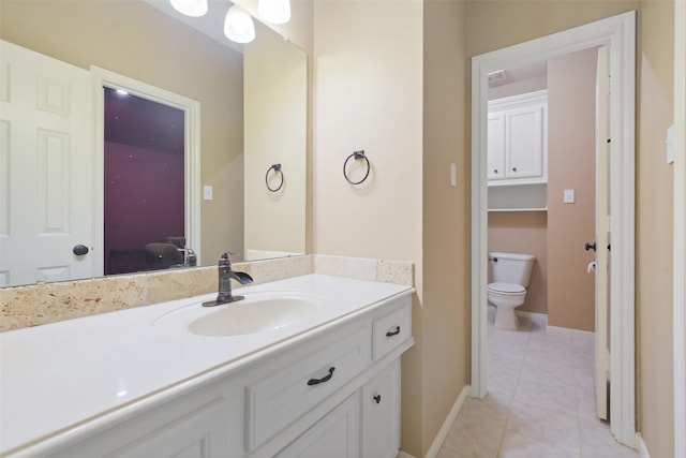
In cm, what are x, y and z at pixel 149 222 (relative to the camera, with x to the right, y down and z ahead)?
(-62, -2, 101)

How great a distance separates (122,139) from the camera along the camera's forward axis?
94 cm

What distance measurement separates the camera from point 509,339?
109 inches

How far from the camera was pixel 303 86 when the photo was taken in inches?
61.4

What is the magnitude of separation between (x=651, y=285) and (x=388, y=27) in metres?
1.50

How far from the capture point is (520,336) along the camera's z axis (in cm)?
283

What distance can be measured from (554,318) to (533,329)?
0.24 m

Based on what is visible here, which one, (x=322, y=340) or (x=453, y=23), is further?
(x=453, y=23)

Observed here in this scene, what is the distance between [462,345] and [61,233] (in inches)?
72.6

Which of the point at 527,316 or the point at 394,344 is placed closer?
the point at 394,344

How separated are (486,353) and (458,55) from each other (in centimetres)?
169

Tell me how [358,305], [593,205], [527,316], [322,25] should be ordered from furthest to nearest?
1. [527,316]
2. [593,205]
3. [322,25]
4. [358,305]

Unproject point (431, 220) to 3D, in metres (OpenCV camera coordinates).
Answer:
(0.38, -0.04, 1.34)

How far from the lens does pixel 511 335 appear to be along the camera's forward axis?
2863 mm

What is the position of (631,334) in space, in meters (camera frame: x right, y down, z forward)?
(1.32, 0.48, 1.43)

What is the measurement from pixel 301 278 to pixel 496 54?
5.31ft

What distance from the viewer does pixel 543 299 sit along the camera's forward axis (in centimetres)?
320

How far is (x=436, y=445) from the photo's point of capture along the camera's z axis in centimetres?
141

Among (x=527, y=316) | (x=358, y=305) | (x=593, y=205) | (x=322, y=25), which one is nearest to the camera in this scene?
(x=358, y=305)

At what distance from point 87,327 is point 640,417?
2152 mm

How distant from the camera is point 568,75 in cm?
274

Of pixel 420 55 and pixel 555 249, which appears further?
pixel 555 249

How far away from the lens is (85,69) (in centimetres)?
88
